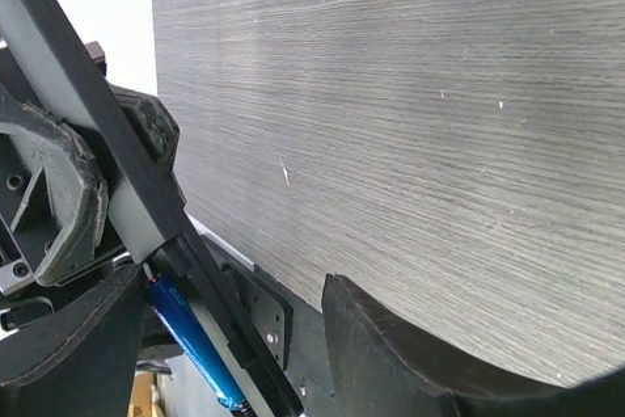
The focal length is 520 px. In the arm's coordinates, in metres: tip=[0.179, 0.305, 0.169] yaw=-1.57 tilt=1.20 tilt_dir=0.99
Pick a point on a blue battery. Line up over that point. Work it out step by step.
Blue battery: at (167, 298)
Going straight down, the gripper lands at: (233, 280)
Offset right in the image ~ -0.002 m
Offset up in the image ~ -0.003 m
Image right, in the arm's axes = (cos(yaw), sin(yaw)) = (cos(-1.57), sin(-1.57)) = (0.001, -1.000)
Image up, in the arm's axes = (-sin(yaw), cos(yaw)) = (1.000, 0.001)
Move = offset right * image right + offset up * image up = -0.002 * (0.001, -1.000) + (-0.003) * (1.000, 0.001) = (-0.003, 0.002) m
Goal = tip + move = (0.179, 0.305) + (-0.003, 0.002) = (0.176, 0.307) m
Distance to move = sqrt((-0.003)**2 + 0.002**2) = 0.004 m
Lined up before moving (within 0.02 m)? 0.004 < 0.02, so yes
